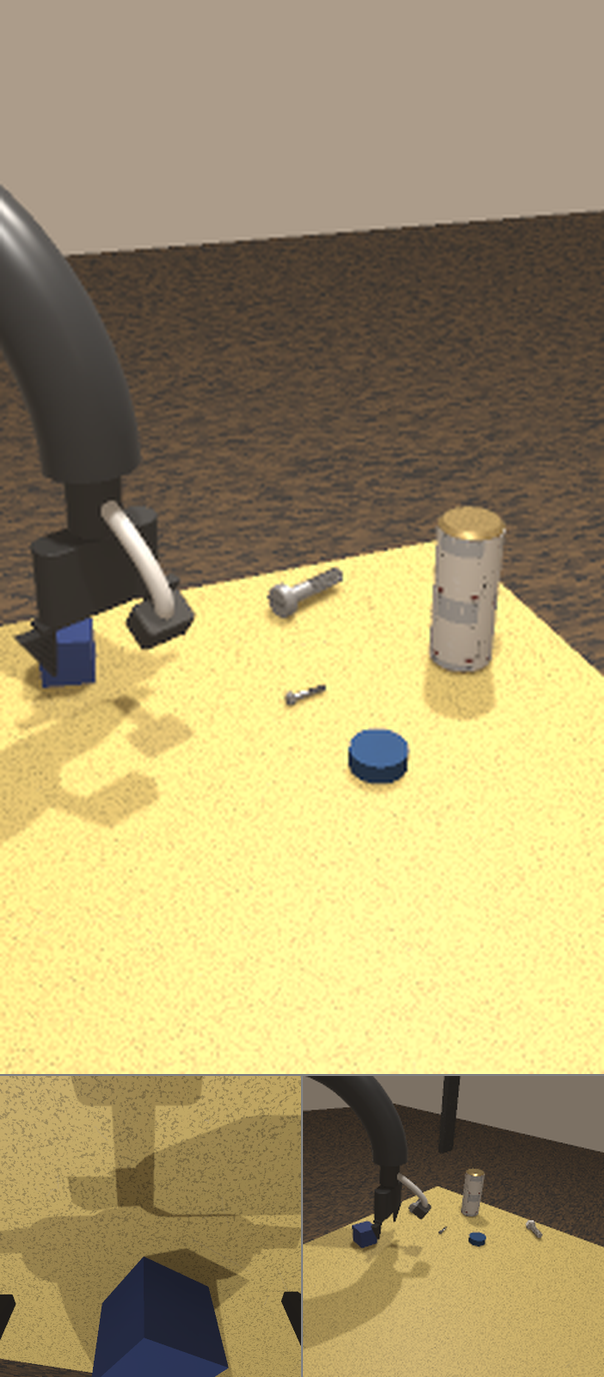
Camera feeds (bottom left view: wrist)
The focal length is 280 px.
(1) The surface at x=3, y=1184 is less than 3 in from camera, true? Write 1 for yes and 0 for no.
Solution: 0
(2) distance from camera to the block at pixel x=157, y=1336? Answer in inches. Leave out the unit.
Solution: 4.4
(3) Which one's further back, the surface at x=266, y=1357 or the surface at x=183, y=1095?
Solution: surface at x=266, y=1357
(4) Find the distance between the surface at x=165, y=1099 and the camera. Answer in inches. Leave out the unit.
Solution: 3.7
(5) How far is the block at pixel x=157, y=1336 away from the surface at x=266, y=1357? Answer in inches. Leave out the unit.
Solution: 5.1
(6) For this image, determine the depth of the surface at x=67, y=1299. Answer in inches. Leave out the unit.
Solution: 6.3
(7) How far does the surface at x=3, y=1184 sit from the surface at x=37, y=1175? Answer in inches. Leave out the unit.
Solution: 0.6
